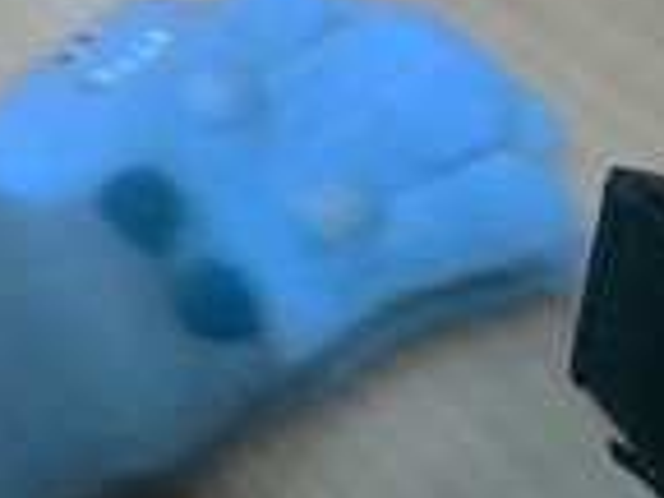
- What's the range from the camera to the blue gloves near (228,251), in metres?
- 0.162 metres
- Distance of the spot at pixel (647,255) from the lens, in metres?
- 0.094 metres
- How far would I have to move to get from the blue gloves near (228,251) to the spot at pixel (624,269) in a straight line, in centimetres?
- 7.7 centimetres
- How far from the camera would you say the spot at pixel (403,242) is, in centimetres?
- 16.9 centimetres
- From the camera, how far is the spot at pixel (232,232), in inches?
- 6.4 inches
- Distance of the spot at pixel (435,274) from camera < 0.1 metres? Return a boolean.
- false
